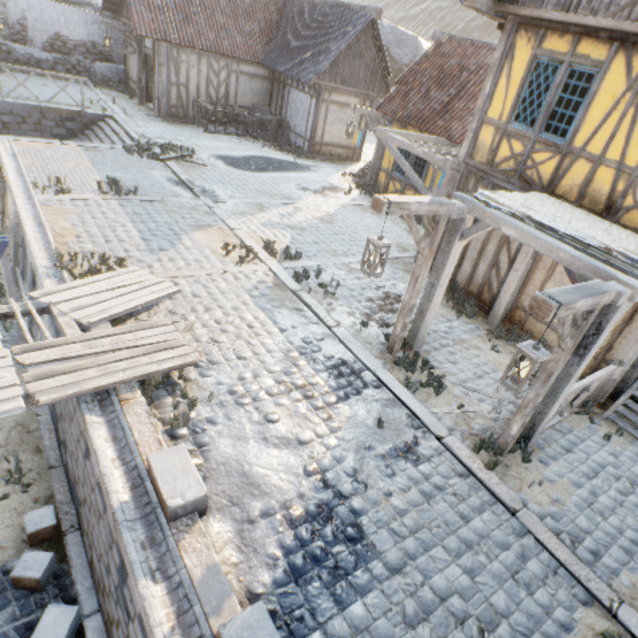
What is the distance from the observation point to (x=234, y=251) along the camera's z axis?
415 inches

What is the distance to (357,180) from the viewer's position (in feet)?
60.1

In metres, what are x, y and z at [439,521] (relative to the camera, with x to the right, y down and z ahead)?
(1.54, 2.57, 5.19)

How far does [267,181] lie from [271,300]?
325 inches

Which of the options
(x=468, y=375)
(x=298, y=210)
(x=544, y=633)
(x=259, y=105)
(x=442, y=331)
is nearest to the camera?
(x=544, y=633)

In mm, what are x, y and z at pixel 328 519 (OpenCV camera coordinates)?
(127, 2375, 4985)

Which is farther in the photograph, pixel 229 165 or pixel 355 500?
pixel 229 165

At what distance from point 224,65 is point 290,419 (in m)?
19.6

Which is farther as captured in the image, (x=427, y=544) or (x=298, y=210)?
(x=298, y=210)

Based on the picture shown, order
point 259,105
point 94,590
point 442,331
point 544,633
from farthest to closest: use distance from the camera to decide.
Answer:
point 259,105, point 442,331, point 94,590, point 544,633

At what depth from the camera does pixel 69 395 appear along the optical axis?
18.3ft

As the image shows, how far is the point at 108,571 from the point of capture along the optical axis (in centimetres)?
596

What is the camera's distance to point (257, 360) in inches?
285

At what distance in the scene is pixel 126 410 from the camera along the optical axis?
5676 millimetres

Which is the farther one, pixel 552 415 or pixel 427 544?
pixel 552 415

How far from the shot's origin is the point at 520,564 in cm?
486

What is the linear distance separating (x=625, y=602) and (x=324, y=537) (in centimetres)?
365

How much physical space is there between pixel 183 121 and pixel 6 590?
19.0 metres

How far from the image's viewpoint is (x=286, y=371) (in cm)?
715

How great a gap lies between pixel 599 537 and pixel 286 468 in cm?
435

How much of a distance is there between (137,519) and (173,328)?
3210 mm

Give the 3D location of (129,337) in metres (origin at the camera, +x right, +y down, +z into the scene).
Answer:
(-2.80, 0.30, 6.75)

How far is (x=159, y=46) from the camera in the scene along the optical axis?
753 inches
